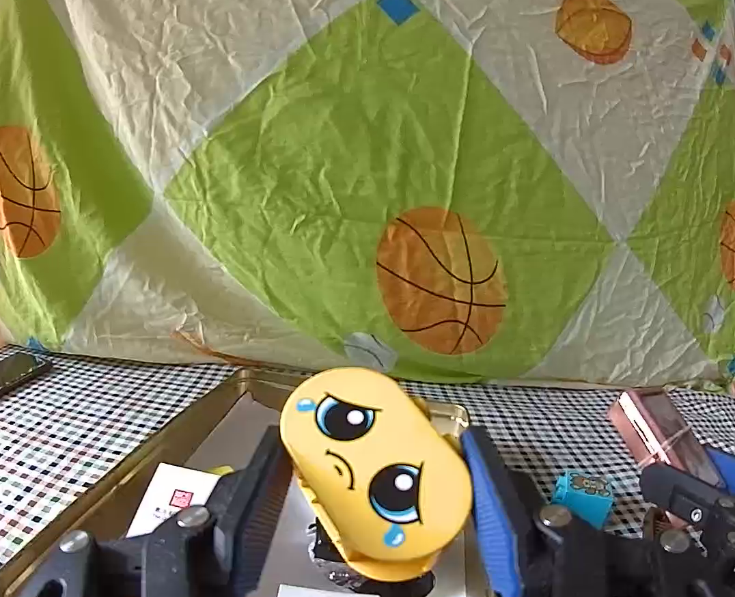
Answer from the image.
* **larger camera distance pixel [320, 595] or the blue cube at pixel [580, 494]:** The blue cube at pixel [580, 494]
* **larger camera distance the gold tin tray at pixel [160, 445] or pixel [690, 208]:** Pixel [690, 208]
* **larger camera distance the small white carton at pixel [168, 498] or pixel [554, 318]:** Pixel [554, 318]
* **larger camera distance pixel [543, 551] or pixel [131, 116]:** Pixel [131, 116]
* **pixel [289, 289] distance to camera:** 437 millimeters
* **pixel [376, 54] depth:** 387 millimeters
* **pixel [690, 208] → the small white carton at pixel [168, 498] length:** 684 millimeters
